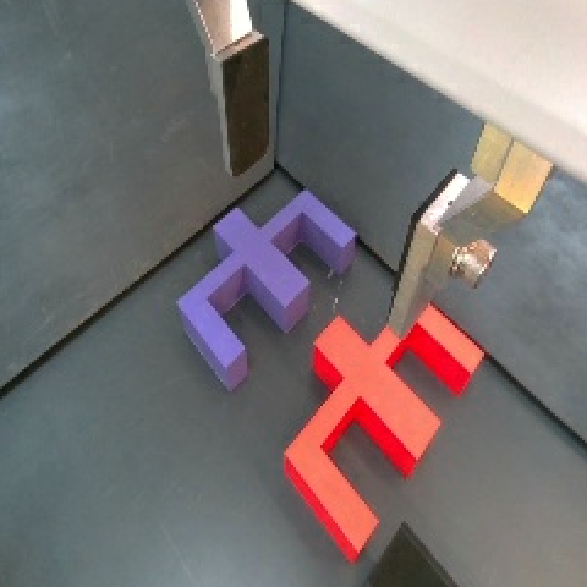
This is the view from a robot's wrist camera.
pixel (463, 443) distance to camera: 30 cm
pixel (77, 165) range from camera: 33 cm
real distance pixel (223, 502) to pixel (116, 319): 17 cm
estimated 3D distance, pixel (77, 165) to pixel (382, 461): 32 cm
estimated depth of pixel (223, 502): 28 cm
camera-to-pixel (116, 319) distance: 35 cm
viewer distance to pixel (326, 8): 7 cm
